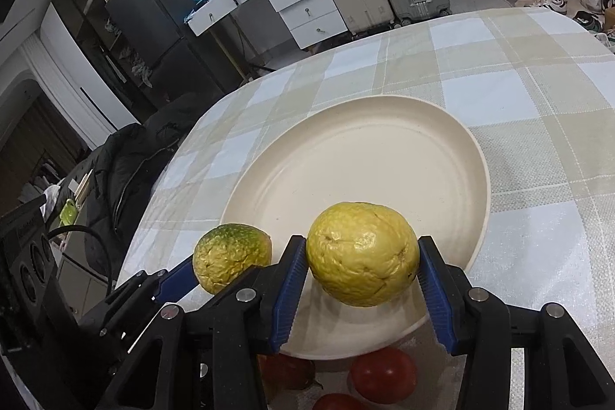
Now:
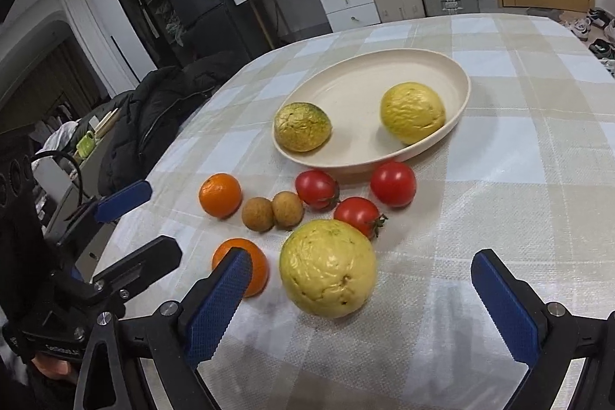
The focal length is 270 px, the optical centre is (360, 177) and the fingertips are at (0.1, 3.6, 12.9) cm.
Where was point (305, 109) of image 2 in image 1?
[224, 246]
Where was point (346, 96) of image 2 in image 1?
[307, 176]
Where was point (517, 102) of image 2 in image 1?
[551, 172]
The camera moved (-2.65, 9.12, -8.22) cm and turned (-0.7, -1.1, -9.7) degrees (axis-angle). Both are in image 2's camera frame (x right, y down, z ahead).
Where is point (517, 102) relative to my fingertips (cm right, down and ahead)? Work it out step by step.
Same point in image 1: (551, 172)
Lens distortion: too large to triangulate
Estimated depth ≈ 22.8 cm
Right of the camera ≈ 15.7 cm
Down from the camera ≈ -7.5 cm
From the fingertips = (right, down, depth) - fingertips = (15.7, -7.5, 22.8) - (0.1, 3.6, 12.9) = (15.6, -11.1, 9.9) cm
Between the fingers? no
